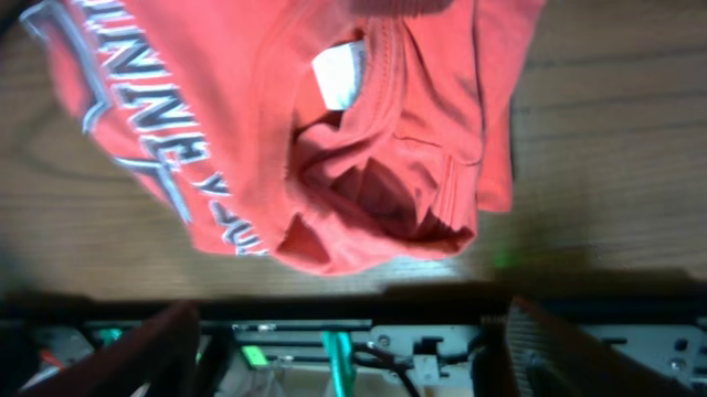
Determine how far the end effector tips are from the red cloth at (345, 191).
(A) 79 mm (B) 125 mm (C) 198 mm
(B)
